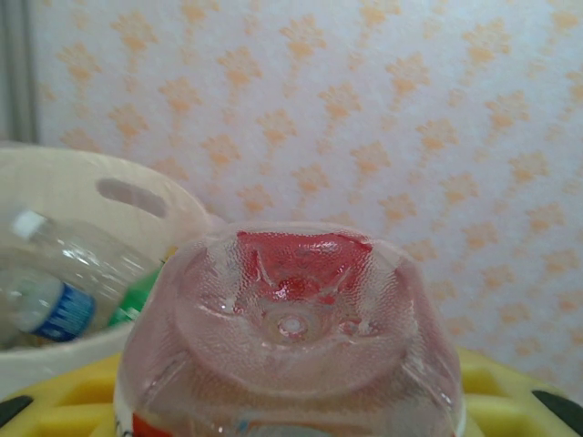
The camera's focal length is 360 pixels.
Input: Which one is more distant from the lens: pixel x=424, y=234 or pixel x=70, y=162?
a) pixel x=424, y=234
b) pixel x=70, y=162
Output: a
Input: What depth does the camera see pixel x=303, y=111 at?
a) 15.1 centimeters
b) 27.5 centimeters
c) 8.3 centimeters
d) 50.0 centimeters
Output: d
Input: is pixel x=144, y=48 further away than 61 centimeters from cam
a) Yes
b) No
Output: b
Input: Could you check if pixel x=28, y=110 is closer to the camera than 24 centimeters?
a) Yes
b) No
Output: b
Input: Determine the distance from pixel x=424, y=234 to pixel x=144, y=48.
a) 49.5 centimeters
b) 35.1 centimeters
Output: a
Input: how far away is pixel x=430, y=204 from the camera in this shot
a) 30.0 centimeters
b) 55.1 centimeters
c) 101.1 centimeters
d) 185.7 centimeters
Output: b
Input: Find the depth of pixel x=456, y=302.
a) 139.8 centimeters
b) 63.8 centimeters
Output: b
